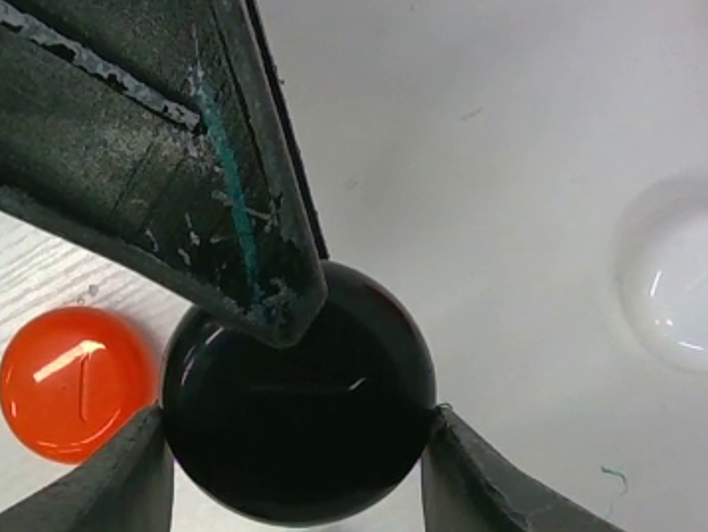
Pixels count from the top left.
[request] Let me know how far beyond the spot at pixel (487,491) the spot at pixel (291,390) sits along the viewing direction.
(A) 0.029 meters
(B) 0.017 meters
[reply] (A) 0.029 meters
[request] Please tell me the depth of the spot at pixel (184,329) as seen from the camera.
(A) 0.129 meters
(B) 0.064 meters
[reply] (A) 0.129 meters
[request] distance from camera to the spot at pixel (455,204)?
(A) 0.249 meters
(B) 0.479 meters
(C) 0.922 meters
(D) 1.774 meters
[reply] (A) 0.249 meters
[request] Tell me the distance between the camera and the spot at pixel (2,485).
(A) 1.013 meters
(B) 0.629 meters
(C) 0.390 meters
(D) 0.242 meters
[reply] (D) 0.242 meters
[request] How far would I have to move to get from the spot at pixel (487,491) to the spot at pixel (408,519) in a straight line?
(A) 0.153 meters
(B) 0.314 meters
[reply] (A) 0.153 meters
